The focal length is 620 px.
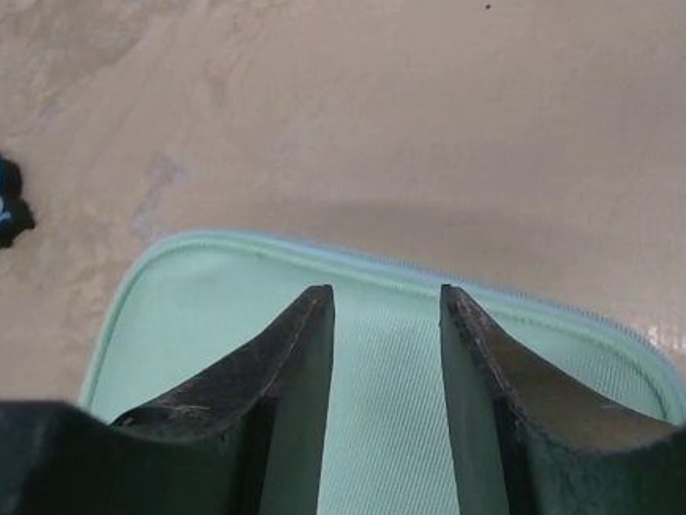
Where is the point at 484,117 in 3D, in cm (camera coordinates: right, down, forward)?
(7.4, -7.3, 31.6)

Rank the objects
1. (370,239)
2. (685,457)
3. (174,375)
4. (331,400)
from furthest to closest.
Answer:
(370,239) > (174,375) > (331,400) > (685,457)

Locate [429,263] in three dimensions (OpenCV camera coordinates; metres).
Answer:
(0.044, 0.003, 0.314)

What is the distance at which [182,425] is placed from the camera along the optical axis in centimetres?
7.1

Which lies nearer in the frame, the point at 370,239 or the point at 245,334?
the point at 245,334

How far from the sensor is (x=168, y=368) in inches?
9.54

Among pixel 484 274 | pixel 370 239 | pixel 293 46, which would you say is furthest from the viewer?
pixel 293 46

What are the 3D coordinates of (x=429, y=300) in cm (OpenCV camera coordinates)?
(2.9, 1.5, 21.0)

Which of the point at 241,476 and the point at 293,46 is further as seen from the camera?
the point at 293,46

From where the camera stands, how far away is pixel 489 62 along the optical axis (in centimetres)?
32.1

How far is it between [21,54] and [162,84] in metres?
0.130

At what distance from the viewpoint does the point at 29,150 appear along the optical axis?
0.429 m

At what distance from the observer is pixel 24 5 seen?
18.10 inches

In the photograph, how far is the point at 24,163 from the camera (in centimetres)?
42.8

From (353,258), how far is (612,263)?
0.134m

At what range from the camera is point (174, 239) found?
0.253 metres

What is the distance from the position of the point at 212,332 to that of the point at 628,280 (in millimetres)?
185

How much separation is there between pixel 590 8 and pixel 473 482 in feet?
0.947

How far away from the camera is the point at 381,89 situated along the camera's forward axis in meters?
0.341

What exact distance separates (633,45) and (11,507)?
329 millimetres

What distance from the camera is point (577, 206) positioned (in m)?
0.291

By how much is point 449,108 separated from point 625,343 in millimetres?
175

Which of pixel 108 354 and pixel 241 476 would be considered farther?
pixel 108 354
